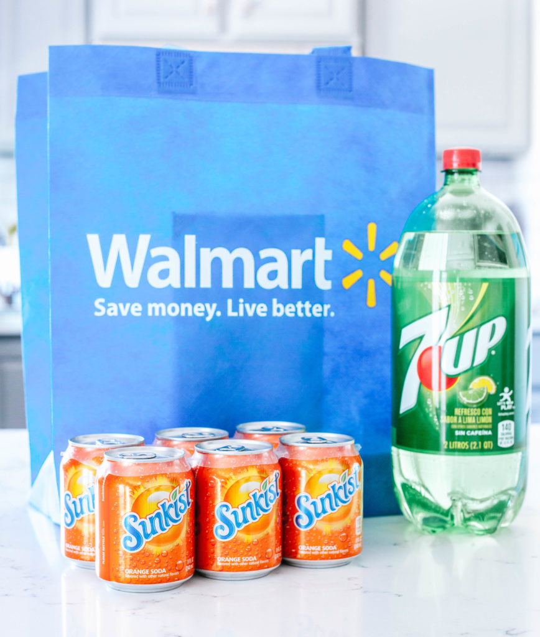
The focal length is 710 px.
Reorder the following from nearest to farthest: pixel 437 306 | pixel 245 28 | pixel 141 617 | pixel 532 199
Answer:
pixel 141 617, pixel 437 306, pixel 245 28, pixel 532 199

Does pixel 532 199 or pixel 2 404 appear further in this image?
pixel 532 199

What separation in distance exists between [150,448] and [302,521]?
6.1 inches

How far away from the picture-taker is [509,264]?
78 cm

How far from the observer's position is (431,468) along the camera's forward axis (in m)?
0.81

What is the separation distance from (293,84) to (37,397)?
1.63 feet

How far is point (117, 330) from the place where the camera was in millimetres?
797

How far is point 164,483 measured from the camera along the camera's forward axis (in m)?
0.59

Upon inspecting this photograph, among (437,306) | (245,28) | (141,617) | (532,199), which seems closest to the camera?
(141,617)

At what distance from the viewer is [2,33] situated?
3035mm

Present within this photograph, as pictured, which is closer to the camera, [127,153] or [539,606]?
[539,606]

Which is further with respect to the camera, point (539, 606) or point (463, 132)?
point (463, 132)

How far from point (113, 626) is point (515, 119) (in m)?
3.04

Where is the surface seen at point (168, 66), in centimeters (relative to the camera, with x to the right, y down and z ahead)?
(-11, -28, 79)

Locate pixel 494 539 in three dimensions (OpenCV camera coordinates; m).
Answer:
(0.24, 0.24, 0.76)

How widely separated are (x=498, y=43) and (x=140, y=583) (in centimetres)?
305

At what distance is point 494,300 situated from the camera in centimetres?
71

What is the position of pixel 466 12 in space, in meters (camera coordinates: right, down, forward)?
(0.85, -1.32, 3.04)

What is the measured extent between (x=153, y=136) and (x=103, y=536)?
17.2 inches

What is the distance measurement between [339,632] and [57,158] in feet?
1.85

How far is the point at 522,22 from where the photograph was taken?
308cm

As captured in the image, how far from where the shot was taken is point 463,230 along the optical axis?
803 mm

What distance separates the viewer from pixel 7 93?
10.2 ft
